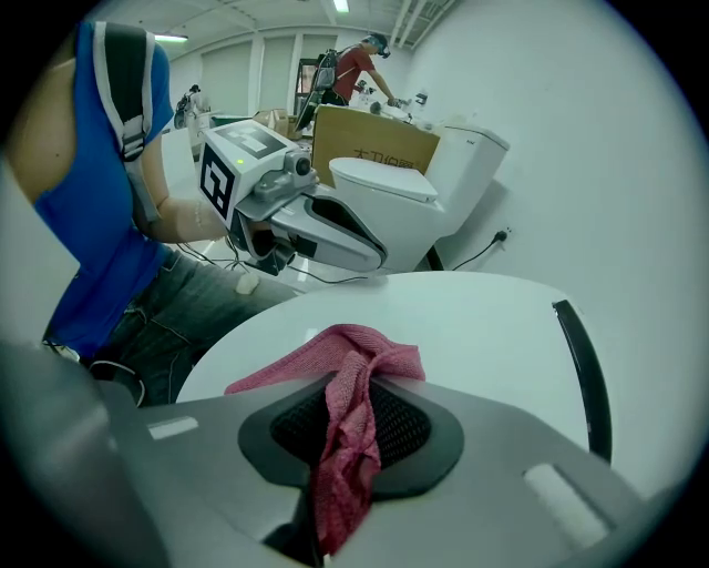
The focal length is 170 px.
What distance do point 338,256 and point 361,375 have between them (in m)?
0.095

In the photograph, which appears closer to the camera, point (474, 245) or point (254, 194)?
point (254, 194)

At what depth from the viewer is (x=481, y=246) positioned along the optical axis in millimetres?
599

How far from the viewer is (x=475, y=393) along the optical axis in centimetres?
11.0

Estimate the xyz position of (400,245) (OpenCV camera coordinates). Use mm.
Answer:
(217, -187, 740)

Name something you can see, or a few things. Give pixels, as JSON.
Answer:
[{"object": "cloth", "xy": [345, 384]}]

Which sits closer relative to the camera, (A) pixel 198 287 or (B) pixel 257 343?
(B) pixel 257 343

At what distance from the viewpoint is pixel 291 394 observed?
0.069 m

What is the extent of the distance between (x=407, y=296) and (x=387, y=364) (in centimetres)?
8.3

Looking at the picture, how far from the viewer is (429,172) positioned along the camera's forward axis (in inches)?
27.32

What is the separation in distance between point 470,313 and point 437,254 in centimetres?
88.0

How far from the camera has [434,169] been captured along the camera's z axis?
64.2 cm

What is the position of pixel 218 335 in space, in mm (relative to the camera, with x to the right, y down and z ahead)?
(-249, 92, 253)

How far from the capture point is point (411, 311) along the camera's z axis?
155mm

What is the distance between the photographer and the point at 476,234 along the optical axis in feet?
2.055

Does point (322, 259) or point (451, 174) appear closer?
point (322, 259)

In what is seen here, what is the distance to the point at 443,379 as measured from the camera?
11.8 centimetres

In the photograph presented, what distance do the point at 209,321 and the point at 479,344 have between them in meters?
0.403
